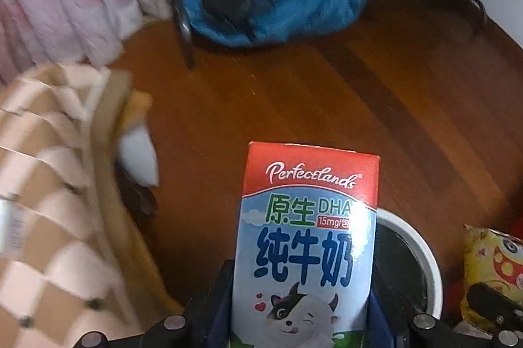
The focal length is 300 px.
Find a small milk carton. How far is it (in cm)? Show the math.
Pixel: (310, 200)
Endpoints: (235, 256), (371, 269)
Span in pixels = √((371 - 235)² + (269 - 256)²) = 137 px
Physical span ≈ 4.8 cm
Distance from the camera = focal length · physical span / span in pixels = 300 · 4.8 / 137 = 10.5 cm
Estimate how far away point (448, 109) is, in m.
0.88
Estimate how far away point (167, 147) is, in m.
0.71
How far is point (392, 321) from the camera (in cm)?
7.9
